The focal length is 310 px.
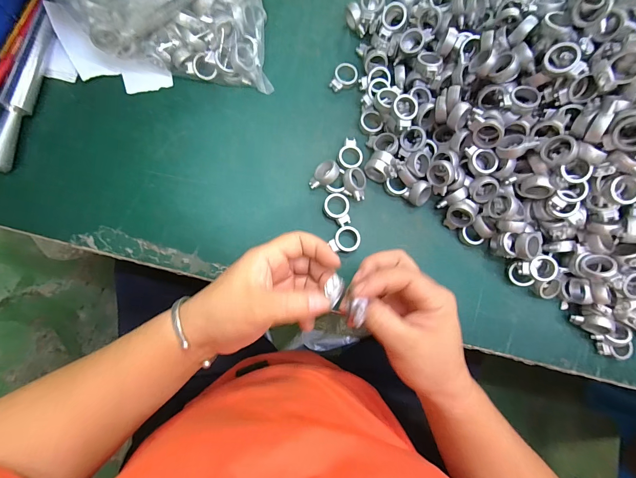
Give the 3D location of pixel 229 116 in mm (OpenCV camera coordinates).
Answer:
(-95, -131, 333)

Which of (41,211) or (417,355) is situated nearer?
(417,355)

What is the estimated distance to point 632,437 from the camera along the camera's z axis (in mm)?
822

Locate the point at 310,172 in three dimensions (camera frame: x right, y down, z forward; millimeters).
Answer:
(-8, -71, 330)

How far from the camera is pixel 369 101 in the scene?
334 mm

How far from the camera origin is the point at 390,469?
212 millimetres

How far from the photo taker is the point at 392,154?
32.5 centimetres

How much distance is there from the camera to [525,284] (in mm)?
320

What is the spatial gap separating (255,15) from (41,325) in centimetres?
112.6

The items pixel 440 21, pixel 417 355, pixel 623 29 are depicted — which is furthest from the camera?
pixel 440 21

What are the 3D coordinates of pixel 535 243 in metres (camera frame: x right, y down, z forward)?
(0.214, 0.005, 0.307)

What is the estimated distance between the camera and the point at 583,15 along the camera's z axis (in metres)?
0.28

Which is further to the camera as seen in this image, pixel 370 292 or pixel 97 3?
pixel 97 3

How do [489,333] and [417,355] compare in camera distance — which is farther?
[489,333]

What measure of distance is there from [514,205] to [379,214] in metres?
0.13

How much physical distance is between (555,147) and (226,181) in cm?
31.6

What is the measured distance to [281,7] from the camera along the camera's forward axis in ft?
1.17

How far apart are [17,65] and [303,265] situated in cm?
33.4

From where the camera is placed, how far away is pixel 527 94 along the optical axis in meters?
0.29

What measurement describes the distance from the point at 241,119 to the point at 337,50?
0.14m

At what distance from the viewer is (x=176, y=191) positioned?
0.31 metres

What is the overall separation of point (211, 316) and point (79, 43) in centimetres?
31.3

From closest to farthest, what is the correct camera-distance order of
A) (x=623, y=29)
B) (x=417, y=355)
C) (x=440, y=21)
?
(x=417, y=355) → (x=623, y=29) → (x=440, y=21)
